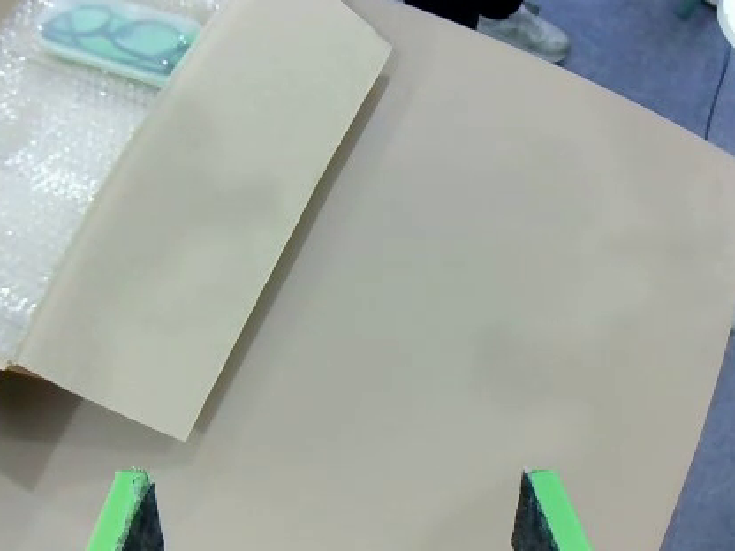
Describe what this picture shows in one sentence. A gripper with green-edged fingers is over a beige table, where an open cardboard box holds bubble wrap and a translucent teal case, with a person's shoe visible on the floor beyond.
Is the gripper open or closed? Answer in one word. Open
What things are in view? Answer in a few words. Cardboard box, bubble wrap, teal case, table, gripper fingers, shoe
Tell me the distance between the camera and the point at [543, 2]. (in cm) Around 164.1 cm.
